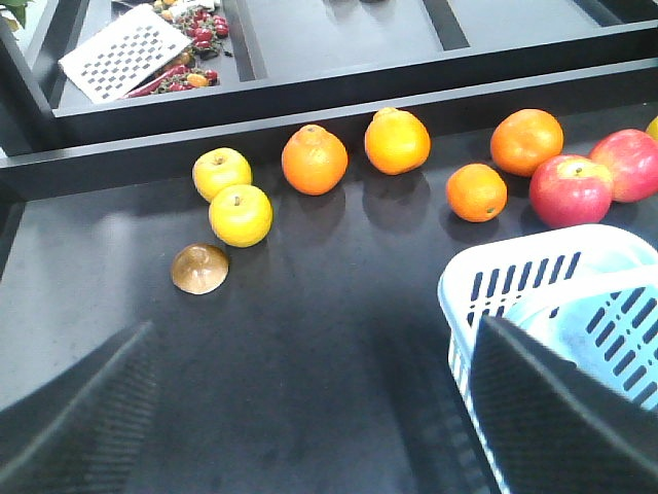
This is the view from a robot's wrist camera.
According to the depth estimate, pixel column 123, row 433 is 10.0 centimeters from the camera.
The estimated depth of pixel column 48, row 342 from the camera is 59.8 centimeters.
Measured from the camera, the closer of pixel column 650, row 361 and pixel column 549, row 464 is pixel column 549, row 464.
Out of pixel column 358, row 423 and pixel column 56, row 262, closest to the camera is pixel column 358, row 423.
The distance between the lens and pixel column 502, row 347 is 10.4 centimeters.
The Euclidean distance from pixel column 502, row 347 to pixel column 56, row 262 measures 69.2 centimeters.
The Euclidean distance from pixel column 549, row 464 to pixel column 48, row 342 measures 62.8 centimeters.
